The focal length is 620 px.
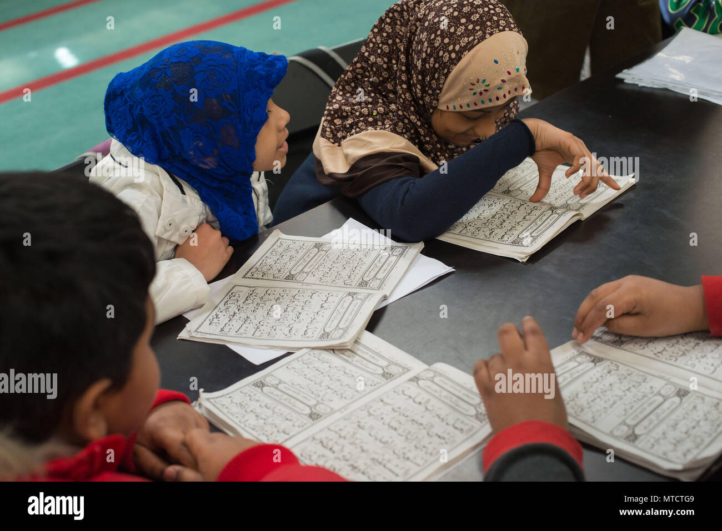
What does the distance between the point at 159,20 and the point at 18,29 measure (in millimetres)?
1138

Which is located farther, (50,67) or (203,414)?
(50,67)

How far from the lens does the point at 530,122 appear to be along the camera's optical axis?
4.01 feet

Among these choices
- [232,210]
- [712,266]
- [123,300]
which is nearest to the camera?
[123,300]

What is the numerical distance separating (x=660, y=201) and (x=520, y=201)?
0.85 ft

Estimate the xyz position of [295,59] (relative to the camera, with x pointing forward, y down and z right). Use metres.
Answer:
(1.75, -0.58, -0.18)

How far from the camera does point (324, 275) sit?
1057 millimetres

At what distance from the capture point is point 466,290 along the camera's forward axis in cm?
99

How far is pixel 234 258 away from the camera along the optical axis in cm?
116

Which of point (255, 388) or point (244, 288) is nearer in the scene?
point (255, 388)

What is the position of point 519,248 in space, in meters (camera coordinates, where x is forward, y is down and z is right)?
(1.07, -0.03, 0.27)

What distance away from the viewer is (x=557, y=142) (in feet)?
3.98

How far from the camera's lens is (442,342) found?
877 mm

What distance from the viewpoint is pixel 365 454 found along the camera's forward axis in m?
0.70

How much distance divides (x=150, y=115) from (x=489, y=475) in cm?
85

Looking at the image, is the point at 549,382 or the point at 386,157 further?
the point at 386,157

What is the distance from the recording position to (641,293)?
843 millimetres

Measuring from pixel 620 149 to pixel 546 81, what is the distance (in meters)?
1.23

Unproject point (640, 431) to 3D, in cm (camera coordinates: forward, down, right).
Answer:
(69, 19, 31)

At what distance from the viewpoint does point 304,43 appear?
14.1 feet

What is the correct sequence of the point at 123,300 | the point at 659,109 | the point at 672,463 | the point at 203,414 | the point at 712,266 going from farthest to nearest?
the point at 659,109, the point at 712,266, the point at 203,414, the point at 672,463, the point at 123,300

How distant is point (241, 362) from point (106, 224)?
0.40 meters

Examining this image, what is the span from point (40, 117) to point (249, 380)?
349 cm
